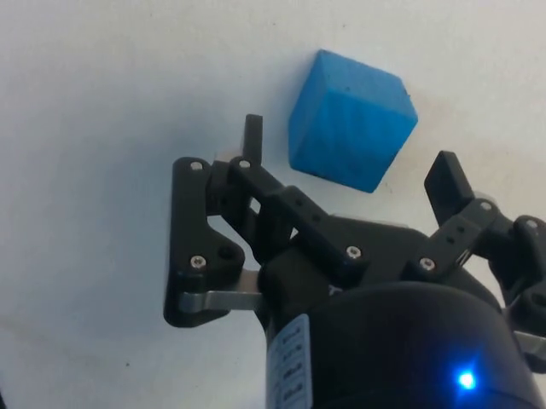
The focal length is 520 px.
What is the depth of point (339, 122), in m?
0.26
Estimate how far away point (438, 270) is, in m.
0.14
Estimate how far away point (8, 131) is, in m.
0.31
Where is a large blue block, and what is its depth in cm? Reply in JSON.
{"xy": [353, 118], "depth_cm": 25.5}
